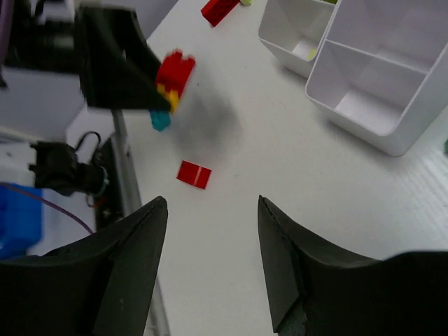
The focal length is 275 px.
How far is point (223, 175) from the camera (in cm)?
40.6
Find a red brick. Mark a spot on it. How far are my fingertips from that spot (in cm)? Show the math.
Where the fingertips would meet: pixel (212, 202), depth: about 14.9 cm
Red brick: pixel (193, 174), depth: about 41.9 cm
Ahead = object depth - fingertip depth = 41.9 - 14.9 = 27.0 cm
Right of the fingertips: about -4.1 cm
Down from the fingertips: about -1.3 cm
Straight-line distance = sqrt(ahead^2 + right^2 + down^2) = sqrt(27.0^2 + (-4.1)^2 + (-1.3)^2) = 27.3 cm
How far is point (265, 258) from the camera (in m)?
0.124
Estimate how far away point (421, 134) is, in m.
0.259
